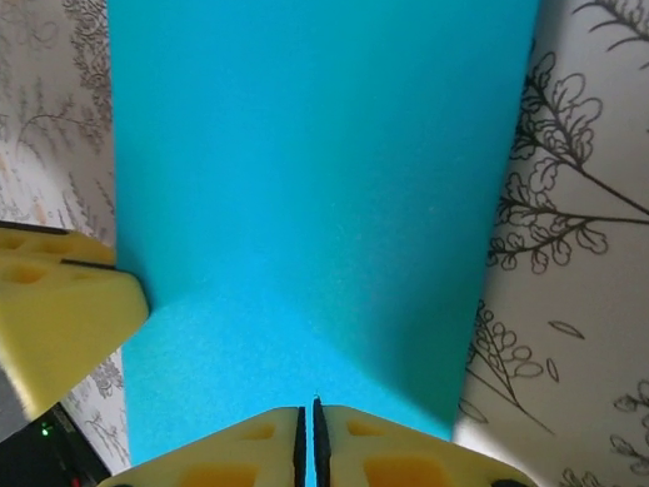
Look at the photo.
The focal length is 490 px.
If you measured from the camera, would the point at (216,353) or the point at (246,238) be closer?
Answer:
The point at (246,238).
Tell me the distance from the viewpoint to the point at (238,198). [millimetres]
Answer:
About 109 mm.
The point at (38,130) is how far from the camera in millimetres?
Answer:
About 219 mm.
